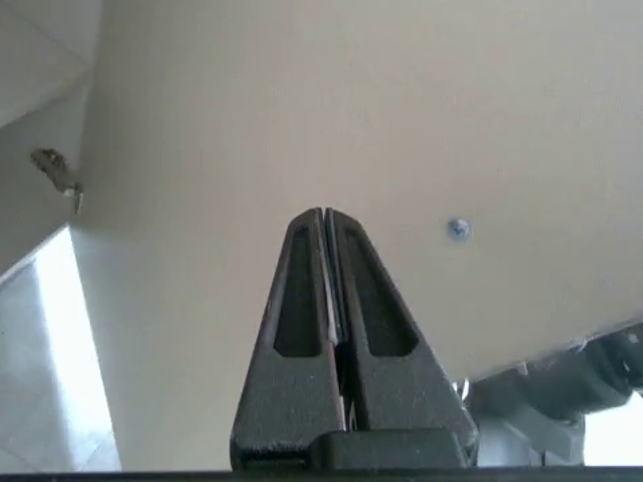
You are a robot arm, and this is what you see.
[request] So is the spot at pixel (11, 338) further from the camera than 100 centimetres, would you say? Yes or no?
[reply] No.
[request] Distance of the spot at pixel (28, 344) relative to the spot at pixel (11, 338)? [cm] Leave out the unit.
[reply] 2.4
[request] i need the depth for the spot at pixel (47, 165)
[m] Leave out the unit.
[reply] 0.507
